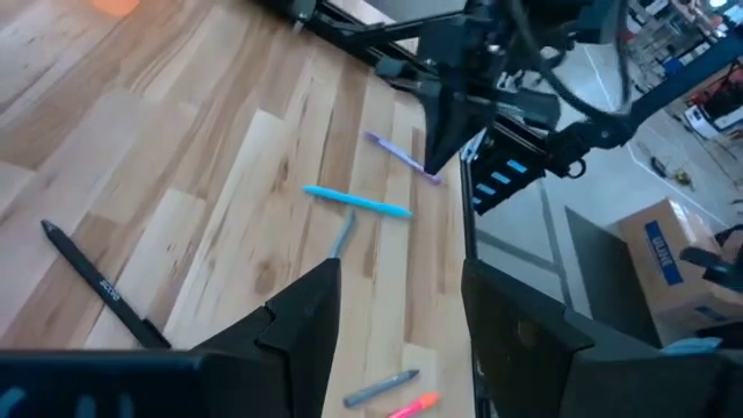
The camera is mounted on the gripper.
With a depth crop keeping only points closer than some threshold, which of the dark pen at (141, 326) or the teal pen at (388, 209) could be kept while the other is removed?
the dark pen
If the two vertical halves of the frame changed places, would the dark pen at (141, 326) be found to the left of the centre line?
no
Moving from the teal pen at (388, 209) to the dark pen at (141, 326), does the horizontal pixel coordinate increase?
no
